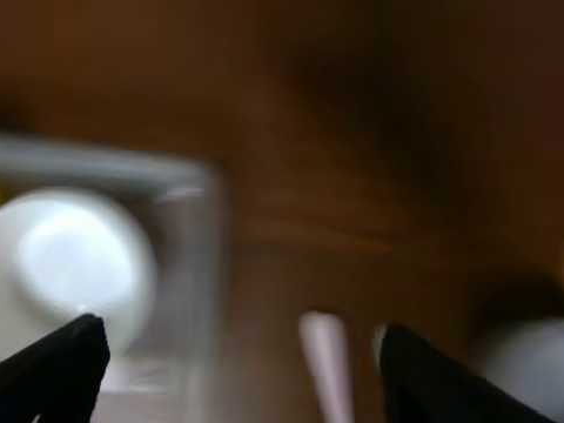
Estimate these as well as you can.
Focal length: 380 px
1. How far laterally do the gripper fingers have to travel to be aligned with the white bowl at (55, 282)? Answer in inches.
5.5 to the left
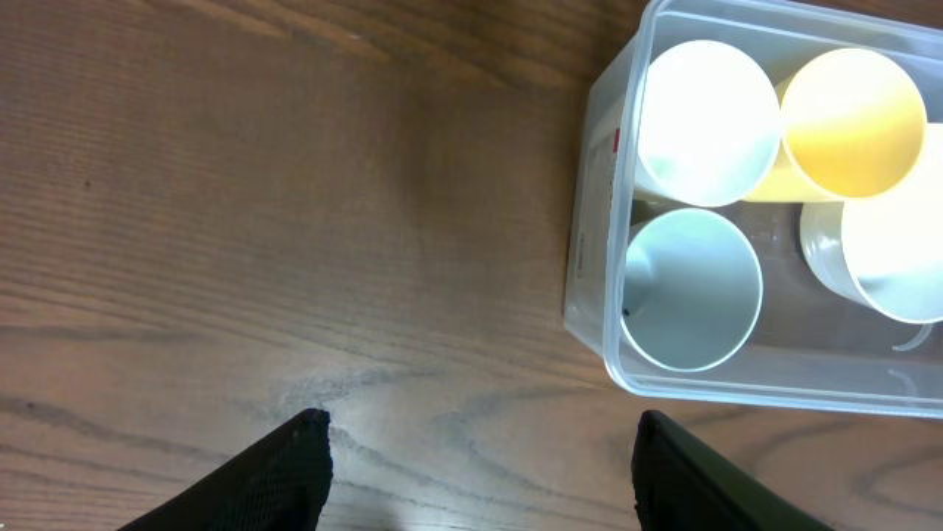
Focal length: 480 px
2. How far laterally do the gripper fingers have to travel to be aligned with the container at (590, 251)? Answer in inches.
2.4 to the right
